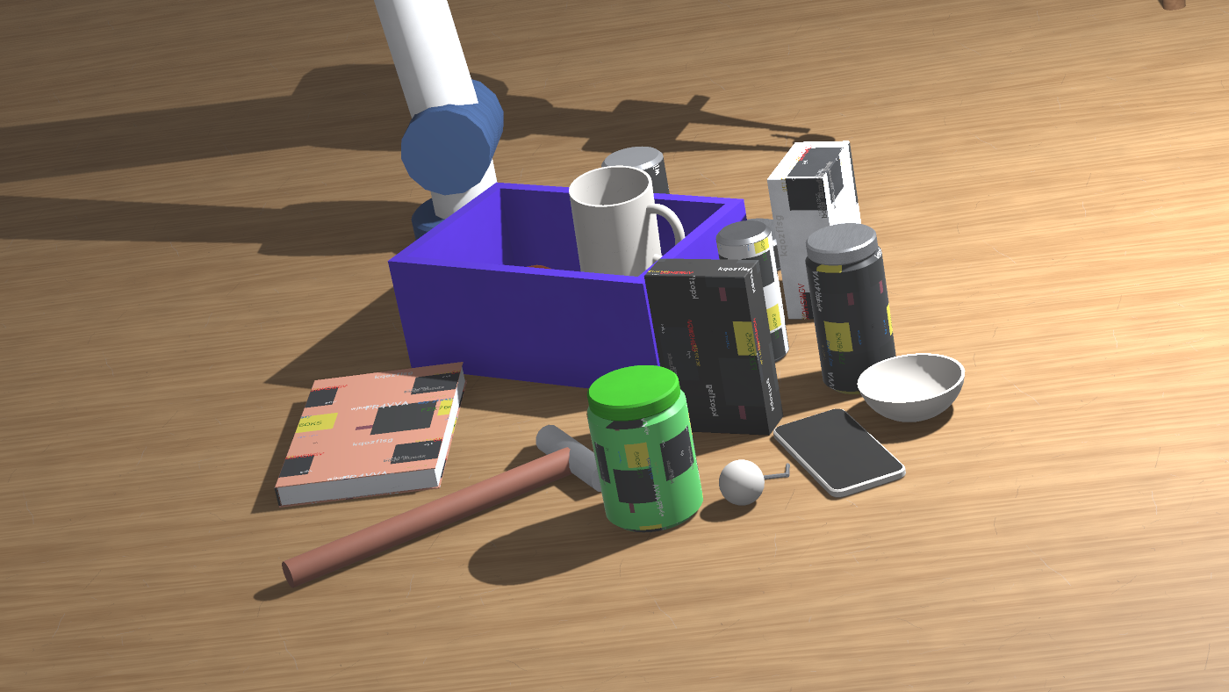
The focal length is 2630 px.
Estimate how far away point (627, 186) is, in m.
2.632
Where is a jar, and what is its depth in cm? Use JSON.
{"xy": [848, 303], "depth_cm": 241.4}
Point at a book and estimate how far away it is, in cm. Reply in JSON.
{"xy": [373, 436], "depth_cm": 250.3}
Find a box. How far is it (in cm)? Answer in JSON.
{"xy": [716, 342], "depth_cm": 239.0}
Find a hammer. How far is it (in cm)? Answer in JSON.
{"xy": [450, 507], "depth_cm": 234.9}
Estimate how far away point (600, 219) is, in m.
2.566
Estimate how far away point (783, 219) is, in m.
2.585
